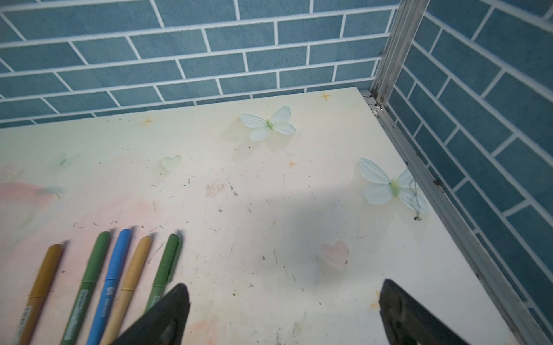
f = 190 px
### Identify whether the pen seen at (140, 253) is left or right of the gripper in the image.
Left

### How far ahead of the fingertips is the pen seen at (140, 253), measured along the gripper's pointing direction? A rough figure will do.
116mm

